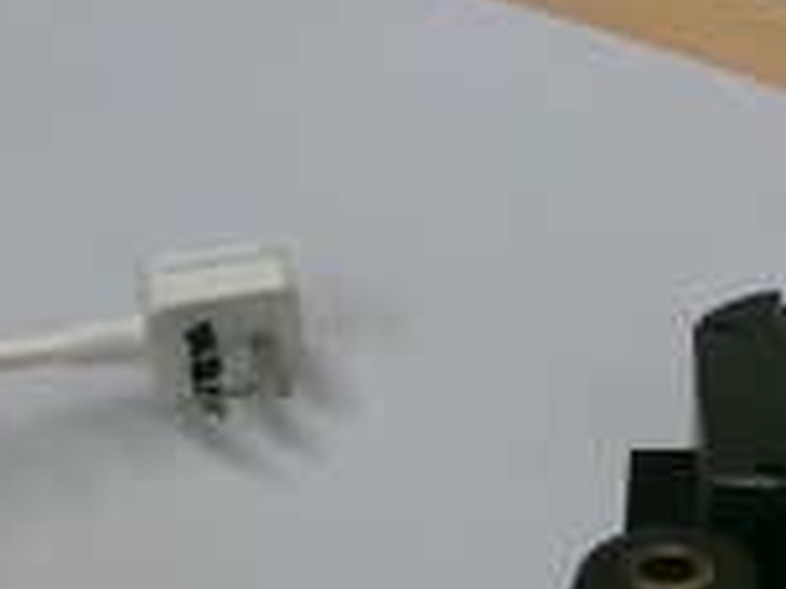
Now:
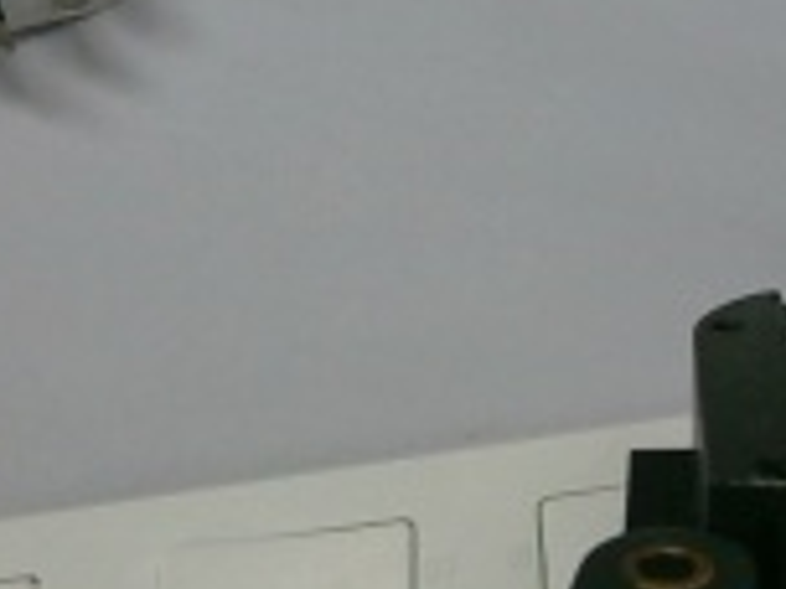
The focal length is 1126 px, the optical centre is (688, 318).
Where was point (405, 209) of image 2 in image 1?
[522, 583]
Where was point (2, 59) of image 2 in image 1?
[209, 418]
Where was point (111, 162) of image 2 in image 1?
[293, 516]
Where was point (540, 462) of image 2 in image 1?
out of view
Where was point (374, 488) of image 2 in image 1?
out of view
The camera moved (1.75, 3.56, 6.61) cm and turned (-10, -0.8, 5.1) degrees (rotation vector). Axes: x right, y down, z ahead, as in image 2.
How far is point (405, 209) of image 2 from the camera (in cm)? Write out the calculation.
Same point in image 1: (522, 583)
Lens distortion: small
Without the rotation = (522, 583) rotated by (10, 0.8, -5.1) degrees = (557, 394)
Disparity in y = 394 − 209 = 185 px
Pixels from centre = 394 − 318 = 76 px
Depth = (focal length × move down − pixels from centre × move ahead) ÷ disparity = (1126 × 3.56 − 76 × 6.61) ÷ 185 = (4008.56 − 502.36) ÷ 185 = 3506.2 ÷ 185 = 19.0 cm
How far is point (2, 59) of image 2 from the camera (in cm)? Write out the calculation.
Same point in image 1: (209, 418)
Lens distortion: small
Without the rotation = (209, 418) rotated by (10, 0.8, -5.1) degrees = (231, 262)
Disparity in x = 231 − 2 = 229 px
Pixels from centre = 231 − 688 = -457 px
Depth = (focal length × move right − pixels from centre × move ahead) ÷ disparity = (1126 × 1.75 − (-457) × 6.61) ÷ 229 = (1970.5 − (-3020.77)) ÷ 229 = 4991.27 ÷ 229 = 21.8 cm
